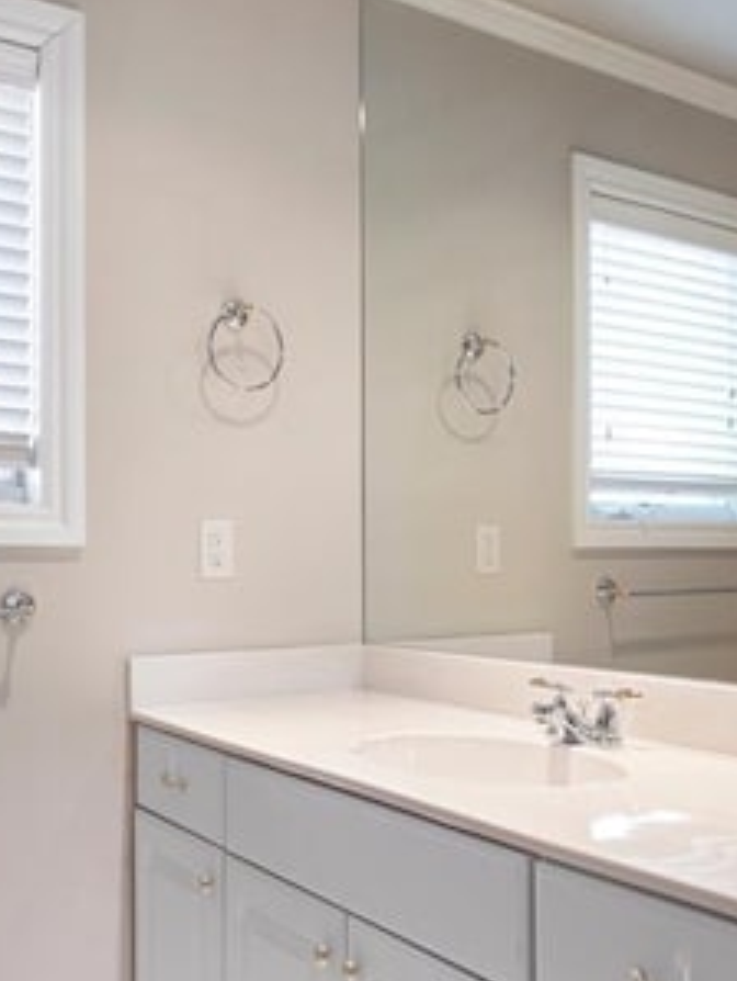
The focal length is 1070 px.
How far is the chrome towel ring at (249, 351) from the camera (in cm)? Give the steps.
Edges: (243, 297), (243, 394)
Actual size ≈ 20.2 cm
Size in the image = 394 - 297 = 97 px
Depth = focal length · actual size / size in the image = 1070 · 20.2 / 97 = 222.8 cm
